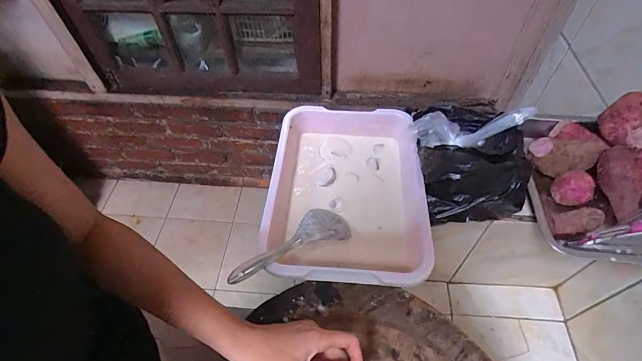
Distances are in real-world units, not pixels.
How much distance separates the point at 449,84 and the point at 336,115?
734 millimetres

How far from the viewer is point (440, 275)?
0.76 m

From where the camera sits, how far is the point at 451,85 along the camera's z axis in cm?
120.9

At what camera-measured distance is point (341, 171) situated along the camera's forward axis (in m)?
0.62

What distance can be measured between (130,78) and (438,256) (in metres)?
1.12

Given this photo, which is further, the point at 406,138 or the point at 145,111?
the point at 145,111

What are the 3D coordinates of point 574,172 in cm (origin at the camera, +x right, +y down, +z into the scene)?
(41.6, -1.2, 57.1)

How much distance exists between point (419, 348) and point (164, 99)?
112.9 cm

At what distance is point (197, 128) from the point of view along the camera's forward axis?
4.204 ft

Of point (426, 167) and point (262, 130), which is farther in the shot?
point (262, 130)

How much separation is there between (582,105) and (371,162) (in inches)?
21.56

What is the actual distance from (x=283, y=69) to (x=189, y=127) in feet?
1.37

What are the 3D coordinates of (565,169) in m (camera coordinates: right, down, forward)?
(0.410, -0.018, 0.583)

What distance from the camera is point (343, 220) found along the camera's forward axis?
0.55 m

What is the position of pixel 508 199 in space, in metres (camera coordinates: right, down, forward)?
(0.286, 0.029, 0.532)

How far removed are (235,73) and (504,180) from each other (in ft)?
3.11

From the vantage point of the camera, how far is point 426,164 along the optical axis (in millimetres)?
527

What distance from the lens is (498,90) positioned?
1170mm

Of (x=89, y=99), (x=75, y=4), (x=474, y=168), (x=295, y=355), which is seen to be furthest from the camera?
(x=89, y=99)

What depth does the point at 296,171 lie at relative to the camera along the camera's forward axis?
2.007ft

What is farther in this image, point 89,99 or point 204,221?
point 204,221

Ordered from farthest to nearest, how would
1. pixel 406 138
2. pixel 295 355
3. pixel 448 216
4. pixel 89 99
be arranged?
pixel 89 99 > pixel 406 138 > pixel 448 216 > pixel 295 355

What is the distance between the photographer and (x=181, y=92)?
4.022ft
